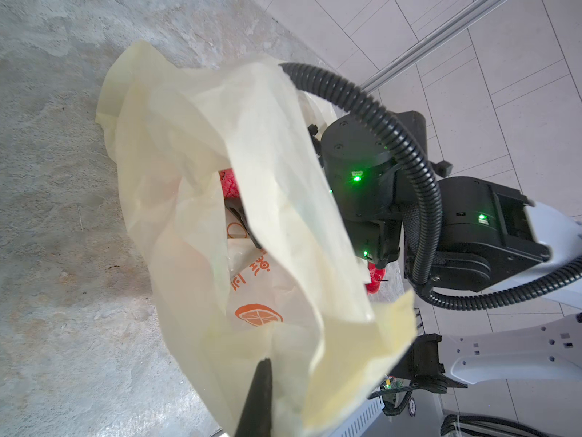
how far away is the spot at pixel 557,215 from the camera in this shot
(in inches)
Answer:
roughly 8 in
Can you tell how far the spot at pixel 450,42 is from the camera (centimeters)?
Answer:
roughly 81 cm
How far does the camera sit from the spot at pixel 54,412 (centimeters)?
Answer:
roughly 17 cm
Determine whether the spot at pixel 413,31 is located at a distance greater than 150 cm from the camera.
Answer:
no
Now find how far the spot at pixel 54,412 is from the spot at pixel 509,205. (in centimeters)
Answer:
roughly 39 cm
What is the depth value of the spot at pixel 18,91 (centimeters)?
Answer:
roughly 21 cm
